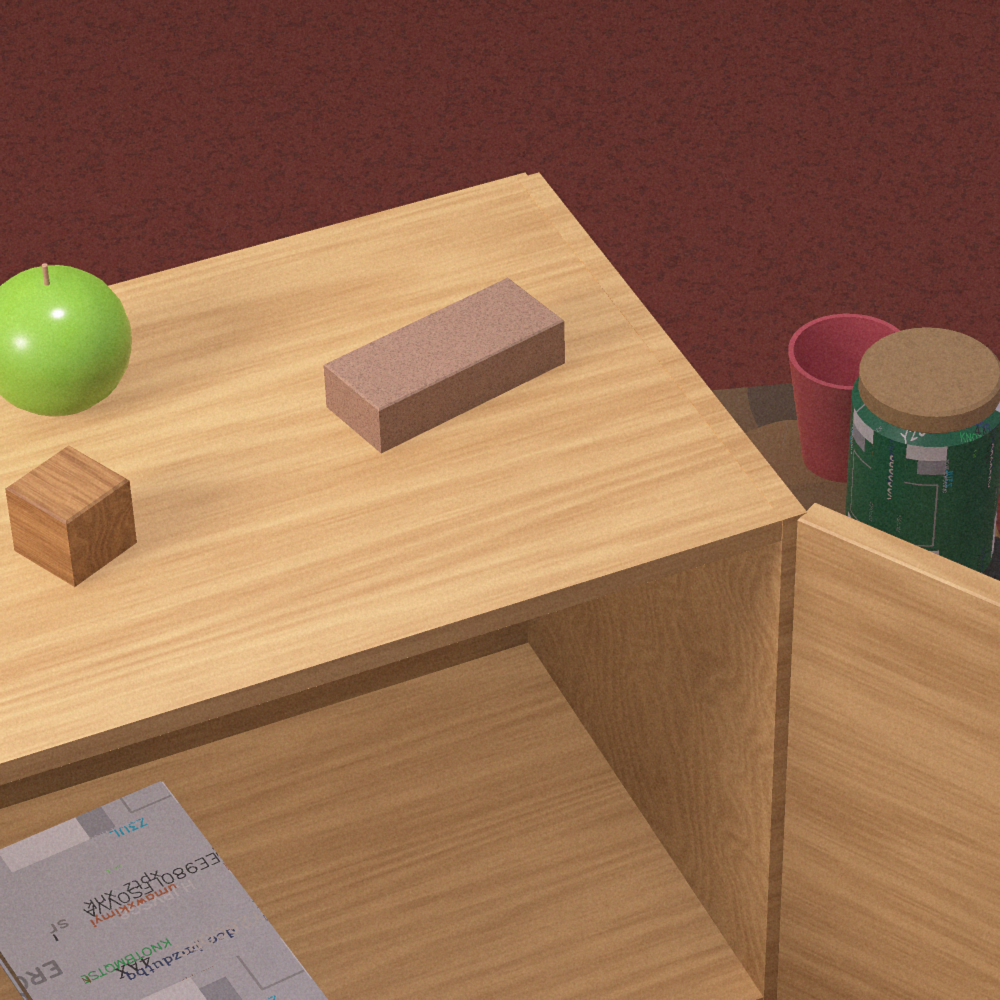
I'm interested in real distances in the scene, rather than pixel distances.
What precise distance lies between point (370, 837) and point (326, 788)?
0.140ft

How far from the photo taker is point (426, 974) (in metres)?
1.694

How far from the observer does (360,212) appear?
11.568ft

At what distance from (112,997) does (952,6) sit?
2.361 meters

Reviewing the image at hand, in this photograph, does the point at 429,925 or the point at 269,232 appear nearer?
the point at 429,925

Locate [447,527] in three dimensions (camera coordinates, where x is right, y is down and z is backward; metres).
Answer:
(-0.022, 0.012, -1.484)

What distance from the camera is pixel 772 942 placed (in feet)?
5.429

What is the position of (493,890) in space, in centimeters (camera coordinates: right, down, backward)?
(-0.3, 19.5, -173.6)

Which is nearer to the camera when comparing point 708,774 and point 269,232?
point 708,774

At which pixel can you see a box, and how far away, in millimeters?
[444,364], 1528 millimeters

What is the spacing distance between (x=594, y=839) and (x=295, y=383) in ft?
1.085

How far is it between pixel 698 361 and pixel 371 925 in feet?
5.457

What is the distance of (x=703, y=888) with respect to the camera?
1.716 m

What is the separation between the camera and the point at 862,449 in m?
1.867

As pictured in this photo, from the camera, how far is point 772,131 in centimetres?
362.0

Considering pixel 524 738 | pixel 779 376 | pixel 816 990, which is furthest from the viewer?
pixel 779 376

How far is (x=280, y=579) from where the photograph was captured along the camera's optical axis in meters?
1.461

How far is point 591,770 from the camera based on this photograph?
5.902 ft
